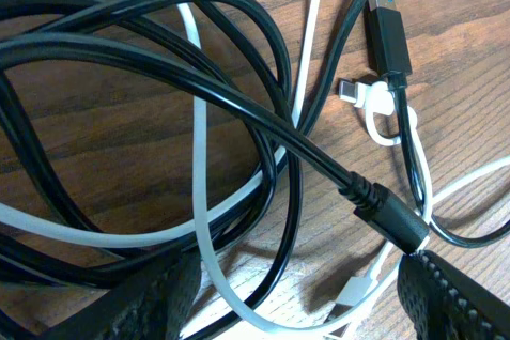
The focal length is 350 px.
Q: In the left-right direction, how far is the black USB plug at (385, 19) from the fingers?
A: 1.4 in to the right
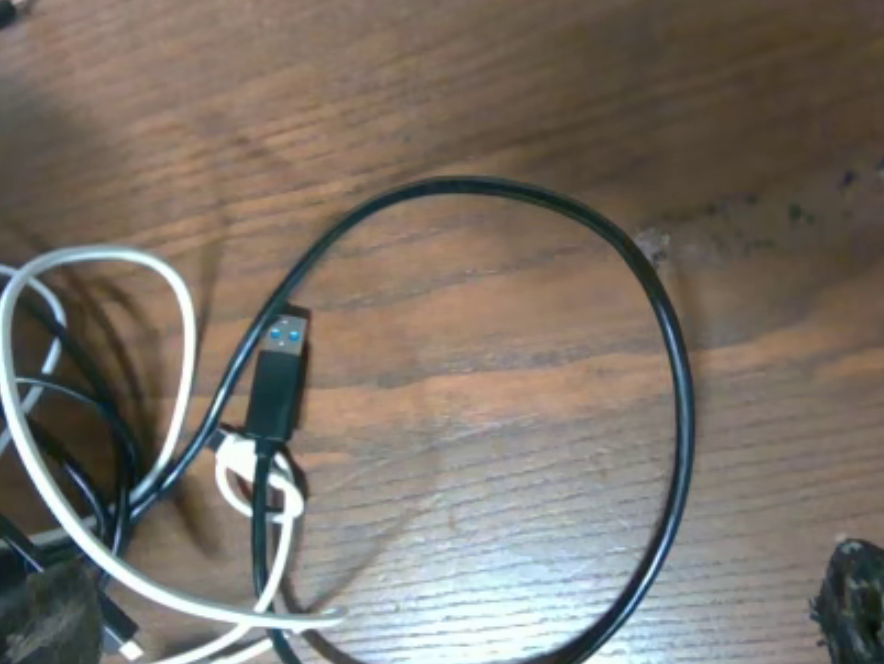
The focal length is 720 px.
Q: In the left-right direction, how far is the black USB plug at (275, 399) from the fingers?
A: 2.1 in to the left
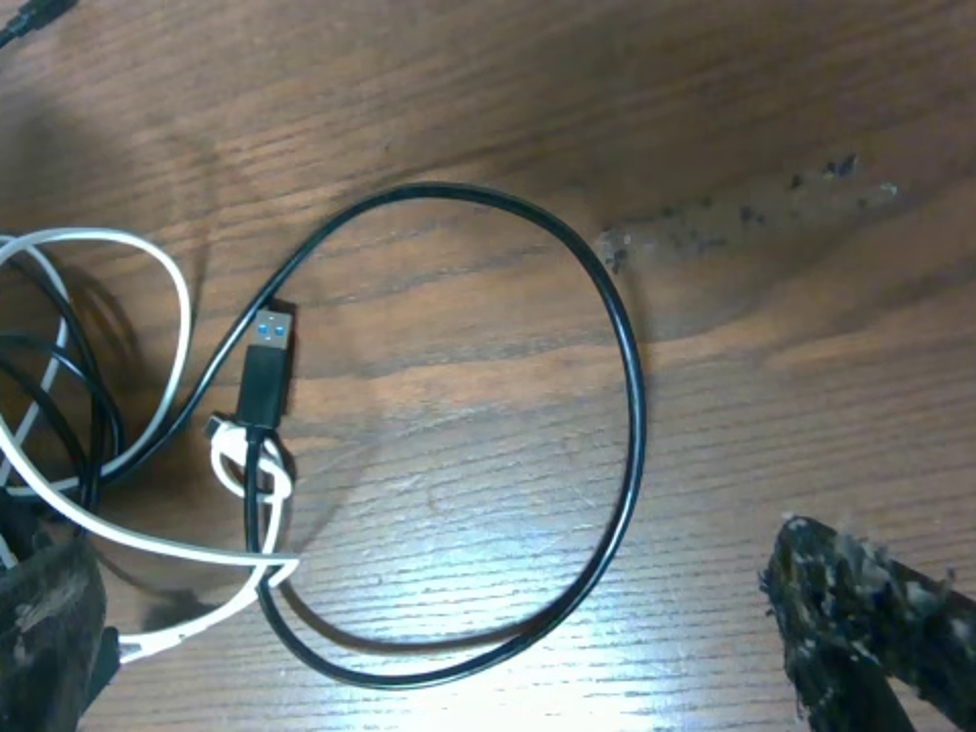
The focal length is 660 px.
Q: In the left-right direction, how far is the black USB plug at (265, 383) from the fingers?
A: 2.1 in to the left
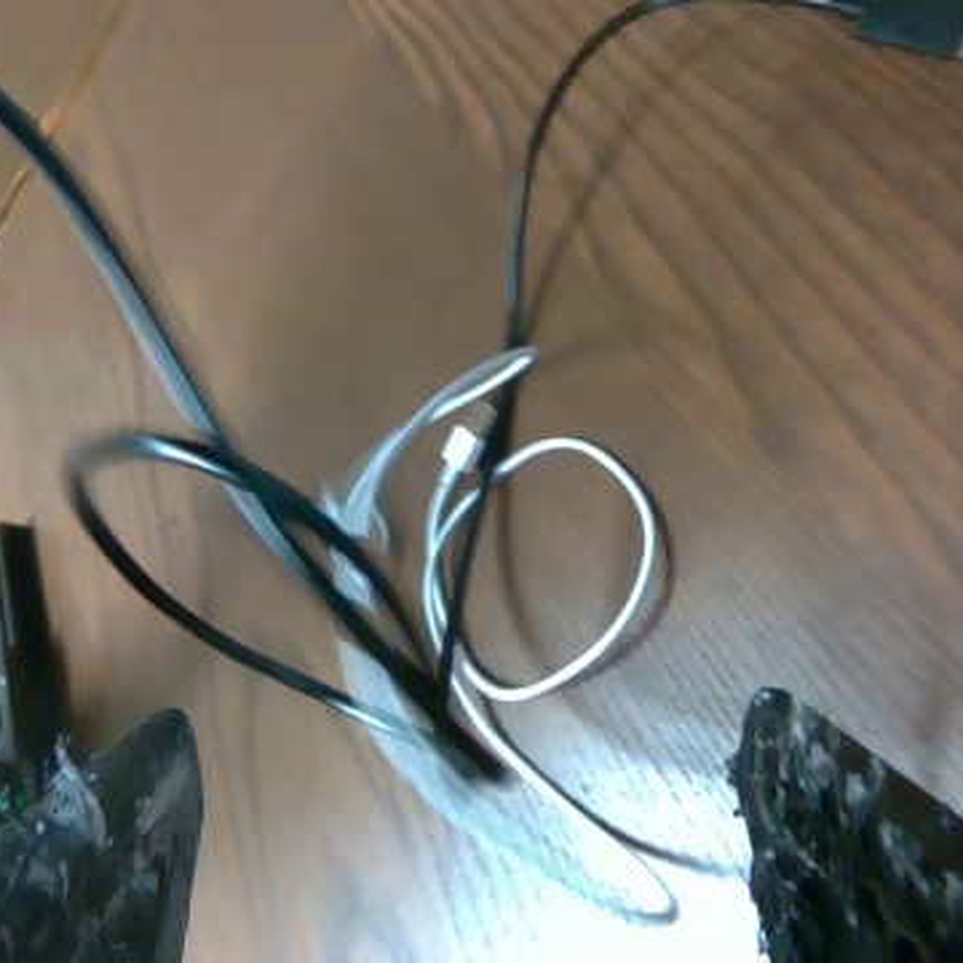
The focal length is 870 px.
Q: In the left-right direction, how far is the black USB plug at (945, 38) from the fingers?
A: 5.3 in to the right
